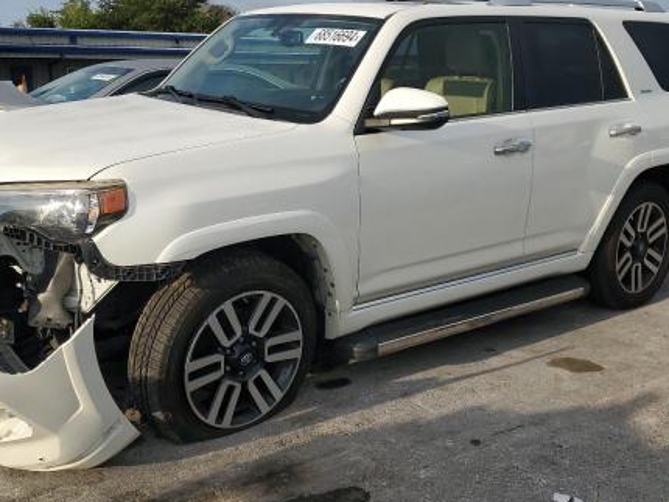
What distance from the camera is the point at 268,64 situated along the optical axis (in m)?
4.27

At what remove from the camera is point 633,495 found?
3.35m

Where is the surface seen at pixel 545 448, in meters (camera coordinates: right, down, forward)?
(0.91, 0.86, 3.71)

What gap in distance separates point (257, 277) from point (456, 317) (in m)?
1.31

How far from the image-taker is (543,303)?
481 cm

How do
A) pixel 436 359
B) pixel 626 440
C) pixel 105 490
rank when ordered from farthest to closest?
1. pixel 436 359
2. pixel 626 440
3. pixel 105 490

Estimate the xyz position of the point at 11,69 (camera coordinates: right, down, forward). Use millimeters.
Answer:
(-9374, -5288, 23761)

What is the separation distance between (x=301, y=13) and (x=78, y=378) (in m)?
2.47

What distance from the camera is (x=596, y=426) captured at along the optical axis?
396cm

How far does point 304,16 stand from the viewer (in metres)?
4.48

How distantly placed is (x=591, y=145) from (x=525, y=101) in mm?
570

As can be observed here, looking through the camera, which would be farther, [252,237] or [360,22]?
[360,22]

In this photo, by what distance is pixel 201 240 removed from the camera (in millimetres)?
3247

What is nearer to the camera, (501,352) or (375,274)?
(375,274)

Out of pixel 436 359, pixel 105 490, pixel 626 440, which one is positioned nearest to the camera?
pixel 105 490

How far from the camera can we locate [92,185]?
9.96 ft

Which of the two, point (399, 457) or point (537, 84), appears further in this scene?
point (537, 84)

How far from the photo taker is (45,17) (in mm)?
58830

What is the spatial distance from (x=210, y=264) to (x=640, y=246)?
3.28m

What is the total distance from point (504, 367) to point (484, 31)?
1.81 meters

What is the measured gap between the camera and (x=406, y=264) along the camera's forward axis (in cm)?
410

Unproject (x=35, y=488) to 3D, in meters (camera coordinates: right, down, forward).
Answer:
(-1.17, 0.93, 3.24)

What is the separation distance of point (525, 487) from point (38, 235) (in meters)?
2.15
